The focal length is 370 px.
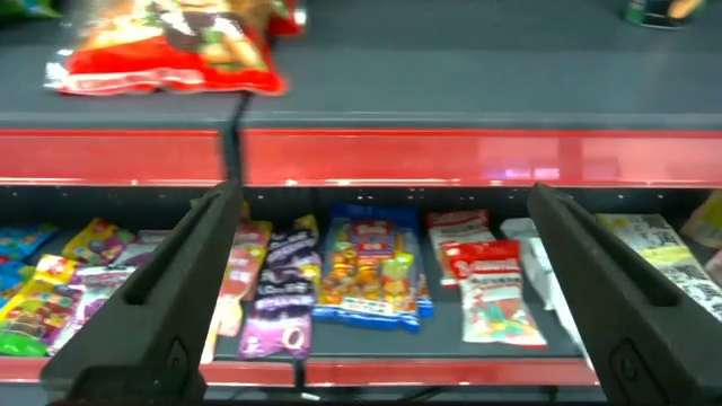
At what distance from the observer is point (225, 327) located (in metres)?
0.559

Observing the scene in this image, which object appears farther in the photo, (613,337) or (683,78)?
(683,78)

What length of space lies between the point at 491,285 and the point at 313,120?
43.5cm

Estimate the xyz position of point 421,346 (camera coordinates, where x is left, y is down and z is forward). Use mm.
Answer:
(-86, 194, 533)

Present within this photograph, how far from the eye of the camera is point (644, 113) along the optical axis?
25.8cm

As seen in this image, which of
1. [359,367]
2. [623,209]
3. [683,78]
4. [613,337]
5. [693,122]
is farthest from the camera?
[623,209]

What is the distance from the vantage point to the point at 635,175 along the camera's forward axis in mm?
260

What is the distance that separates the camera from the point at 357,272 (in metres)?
0.580

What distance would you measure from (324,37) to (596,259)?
0.338 metres

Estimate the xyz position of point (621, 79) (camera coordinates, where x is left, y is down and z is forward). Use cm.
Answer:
(-20.9, -10.6, 29.9)

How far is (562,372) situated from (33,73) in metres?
0.690

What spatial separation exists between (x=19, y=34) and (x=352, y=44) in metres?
0.323

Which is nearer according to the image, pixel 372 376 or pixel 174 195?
pixel 372 376

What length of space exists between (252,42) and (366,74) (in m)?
0.091

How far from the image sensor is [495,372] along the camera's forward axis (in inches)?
20.98

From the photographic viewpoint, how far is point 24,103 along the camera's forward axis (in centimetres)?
26.9

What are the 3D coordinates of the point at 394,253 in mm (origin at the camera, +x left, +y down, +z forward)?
(-54, 69, 606)

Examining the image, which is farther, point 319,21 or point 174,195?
point 174,195

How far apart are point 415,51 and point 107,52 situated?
0.247m

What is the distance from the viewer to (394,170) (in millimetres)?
259

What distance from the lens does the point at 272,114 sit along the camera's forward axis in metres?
0.258

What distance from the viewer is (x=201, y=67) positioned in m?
0.278

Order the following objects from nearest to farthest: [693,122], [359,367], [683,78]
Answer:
[693,122] → [683,78] → [359,367]
